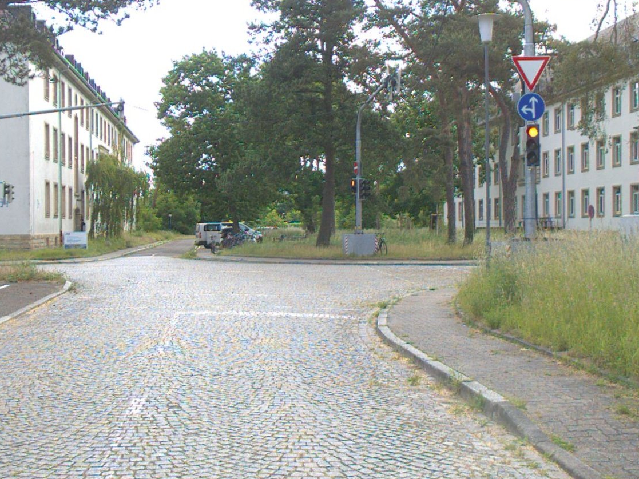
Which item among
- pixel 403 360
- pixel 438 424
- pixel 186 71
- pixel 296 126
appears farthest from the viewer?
pixel 186 71

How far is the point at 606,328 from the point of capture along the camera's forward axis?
9.41 metres

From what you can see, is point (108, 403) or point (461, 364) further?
point (461, 364)

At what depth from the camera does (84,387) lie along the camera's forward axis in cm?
863

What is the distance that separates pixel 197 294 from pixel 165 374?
1128cm

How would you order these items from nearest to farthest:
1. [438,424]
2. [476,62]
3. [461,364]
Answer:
[438,424], [461,364], [476,62]

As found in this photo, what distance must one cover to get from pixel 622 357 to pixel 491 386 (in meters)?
1.44

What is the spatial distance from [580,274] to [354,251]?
3039 cm

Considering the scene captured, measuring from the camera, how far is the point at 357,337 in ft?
44.0

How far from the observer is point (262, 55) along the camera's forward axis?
49512 millimetres

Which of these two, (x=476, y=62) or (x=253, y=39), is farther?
(x=253, y=39)

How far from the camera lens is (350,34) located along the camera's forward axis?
5174 centimetres

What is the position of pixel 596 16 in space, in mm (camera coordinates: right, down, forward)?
(7319, -5640, 25050)

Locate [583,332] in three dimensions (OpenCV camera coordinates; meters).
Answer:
(2.82, 0.96, 10.17)

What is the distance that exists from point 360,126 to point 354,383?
33852 mm

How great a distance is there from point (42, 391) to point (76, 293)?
548 inches

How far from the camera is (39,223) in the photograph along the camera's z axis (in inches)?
2117

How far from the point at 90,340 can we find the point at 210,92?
49.4 metres

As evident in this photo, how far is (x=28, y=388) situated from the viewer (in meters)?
8.63

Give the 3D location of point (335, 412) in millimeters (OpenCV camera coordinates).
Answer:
(127, 1364, 7702)

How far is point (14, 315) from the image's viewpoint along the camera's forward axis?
649 inches

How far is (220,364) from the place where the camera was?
33.6 ft

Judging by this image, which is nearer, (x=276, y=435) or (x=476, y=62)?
(x=276, y=435)
